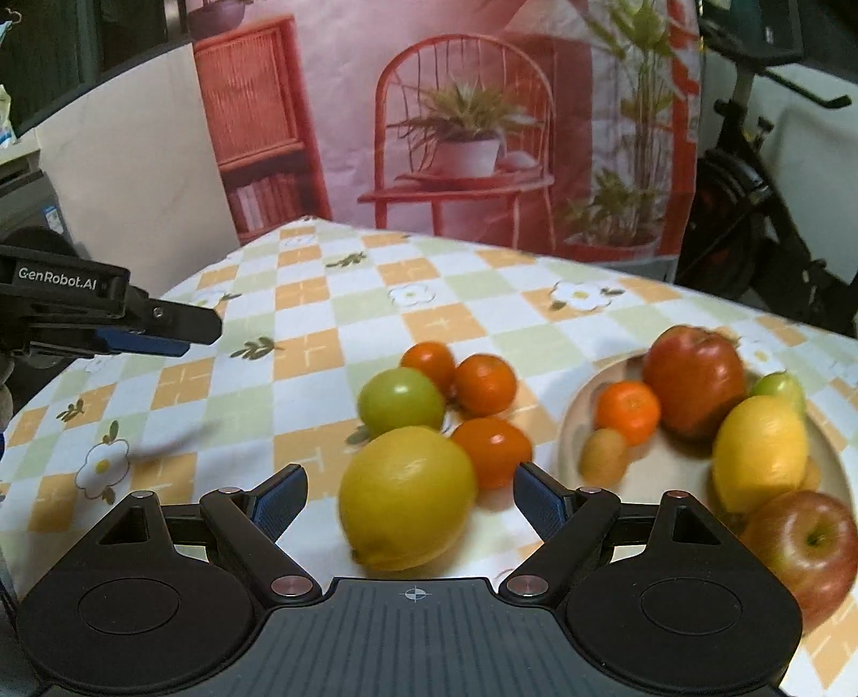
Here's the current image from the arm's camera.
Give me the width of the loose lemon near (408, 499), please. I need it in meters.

Around 0.060 meters.

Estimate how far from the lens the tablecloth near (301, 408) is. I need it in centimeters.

Around 26.1 centimeters.

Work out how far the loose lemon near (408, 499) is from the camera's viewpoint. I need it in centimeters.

Around 14.7 centimeters.

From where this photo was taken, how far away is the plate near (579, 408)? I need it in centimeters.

Around 20.5 centimeters.

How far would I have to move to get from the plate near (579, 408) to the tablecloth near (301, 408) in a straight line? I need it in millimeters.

Around 175 millimeters.

